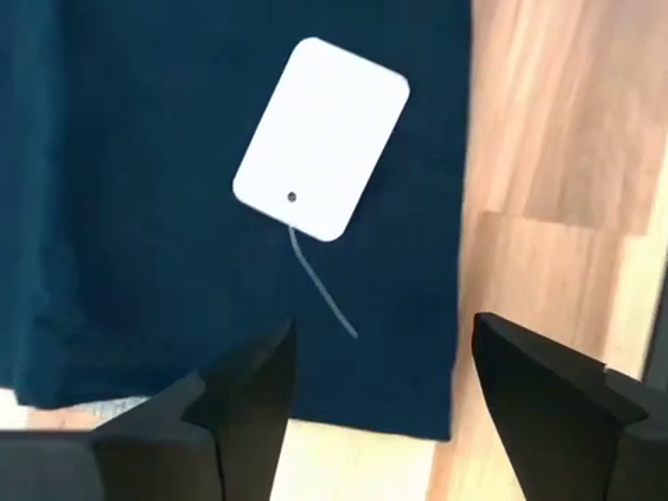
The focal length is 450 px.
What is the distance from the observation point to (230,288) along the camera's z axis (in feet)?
0.44

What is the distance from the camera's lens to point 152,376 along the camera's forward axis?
5.54 inches

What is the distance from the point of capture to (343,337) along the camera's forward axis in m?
0.13

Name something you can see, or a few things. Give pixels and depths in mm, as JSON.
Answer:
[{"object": "white tag", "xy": [322, 137], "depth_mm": 129}]

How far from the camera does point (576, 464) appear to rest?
2.59 inches

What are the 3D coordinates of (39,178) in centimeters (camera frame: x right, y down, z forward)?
(-9.2, -2.2, 14.2)

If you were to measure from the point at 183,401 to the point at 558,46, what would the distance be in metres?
0.13

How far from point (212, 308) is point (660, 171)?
133mm

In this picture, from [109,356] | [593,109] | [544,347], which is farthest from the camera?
[109,356]

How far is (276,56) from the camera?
12.9 centimetres

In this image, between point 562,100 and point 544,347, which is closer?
point 544,347

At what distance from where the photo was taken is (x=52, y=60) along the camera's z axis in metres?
0.14

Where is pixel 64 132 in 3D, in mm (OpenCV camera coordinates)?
(-82, -36, 139)

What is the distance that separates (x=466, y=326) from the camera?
0.423ft

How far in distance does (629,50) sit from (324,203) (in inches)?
3.66

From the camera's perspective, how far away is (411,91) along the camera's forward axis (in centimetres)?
12.6

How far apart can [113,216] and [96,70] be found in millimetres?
44
